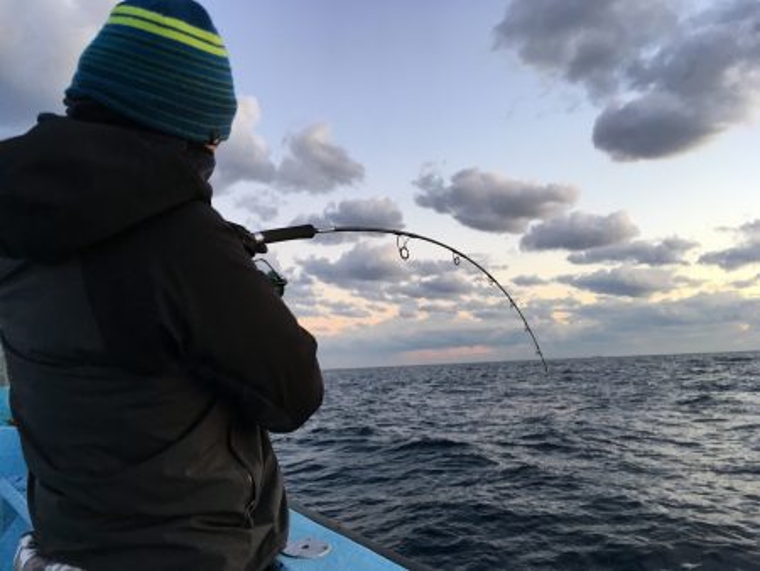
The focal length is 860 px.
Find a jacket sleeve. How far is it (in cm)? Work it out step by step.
Pixel: (240, 328)
Endpoints: (179, 213), (296, 428)
Size in pixels = sqrt((296 - 179)^2 + (428 - 213)^2) = 245 px
Real size ≈ 34.7 cm
Depth = focal length * real size / size in pixels = 860 * 34.7 / 245 = 121.8 cm
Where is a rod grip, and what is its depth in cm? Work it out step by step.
Pixel: (287, 233)
Endpoints: (257, 237), (316, 230)
Size in pixels = sqrt((316 - 257)^2 + (237 - 230)^2) = 59 px
Real size ≈ 15.7 cm
Depth = focal length * real size / size in pixels = 860 * 15.7 / 59 = 228.8 cm
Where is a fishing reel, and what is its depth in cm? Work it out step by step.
Pixel: (254, 252)
Endpoints: (232, 222), (284, 294)
Size in pixels = sqrt((284 - 232)^2 + (294 - 222)^2) = 89 px
Real size ≈ 15.2 cm
Depth = focal length * real size / size in pixels = 860 * 15.2 / 89 = 146.9 cm
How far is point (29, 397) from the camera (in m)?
1.327
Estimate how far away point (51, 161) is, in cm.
115.7
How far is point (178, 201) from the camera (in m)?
1.206
